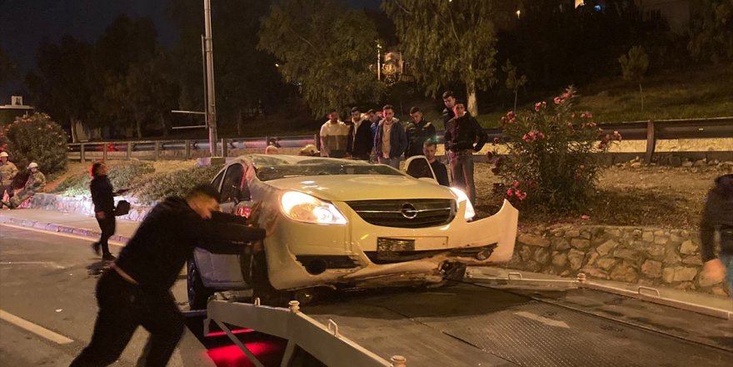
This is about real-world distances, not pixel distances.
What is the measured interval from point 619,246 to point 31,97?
245 feet

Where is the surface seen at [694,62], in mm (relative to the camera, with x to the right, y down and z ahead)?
(19372, -7163, 36312)

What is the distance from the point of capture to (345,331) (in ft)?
13.5

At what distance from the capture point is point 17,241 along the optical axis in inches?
517

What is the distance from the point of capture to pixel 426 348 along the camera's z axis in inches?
151

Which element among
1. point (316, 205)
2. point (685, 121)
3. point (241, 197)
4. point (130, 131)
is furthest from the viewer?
point (130, 131)

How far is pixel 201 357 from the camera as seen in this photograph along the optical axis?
546cm

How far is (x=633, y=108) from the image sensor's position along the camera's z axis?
94.5 ft

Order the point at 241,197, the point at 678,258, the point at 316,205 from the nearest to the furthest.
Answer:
the point at 316,205 < the point at 241,197 < the point at 678,258

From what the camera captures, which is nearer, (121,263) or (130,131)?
(121,263)

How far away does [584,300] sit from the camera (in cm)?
509

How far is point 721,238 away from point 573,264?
141 inches

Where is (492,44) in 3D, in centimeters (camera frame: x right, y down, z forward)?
(672, -739, 3272)

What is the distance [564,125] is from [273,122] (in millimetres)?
50825

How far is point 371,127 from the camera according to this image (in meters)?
10.8

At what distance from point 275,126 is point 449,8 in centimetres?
2677

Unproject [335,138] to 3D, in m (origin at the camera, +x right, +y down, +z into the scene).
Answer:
(-0.55, -0.78, 10.80)

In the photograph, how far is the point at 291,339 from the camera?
391cm

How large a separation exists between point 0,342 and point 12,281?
10.6 feet

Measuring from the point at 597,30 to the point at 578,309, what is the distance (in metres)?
39.8

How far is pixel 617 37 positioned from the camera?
4075 centimetres

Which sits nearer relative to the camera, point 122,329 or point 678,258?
point 122,329

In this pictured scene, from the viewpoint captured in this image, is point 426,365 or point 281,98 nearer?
point 426,365
